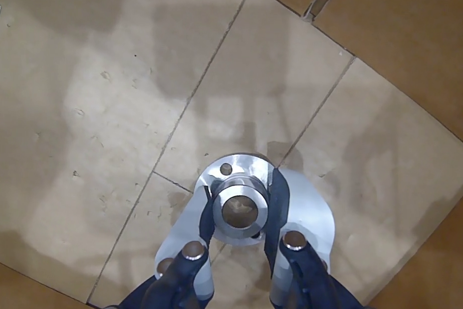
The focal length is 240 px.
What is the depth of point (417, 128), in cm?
14.1
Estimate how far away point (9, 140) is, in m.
0.137
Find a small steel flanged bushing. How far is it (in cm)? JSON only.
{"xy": [237, 208], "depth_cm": 12.9}
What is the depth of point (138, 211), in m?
0.152
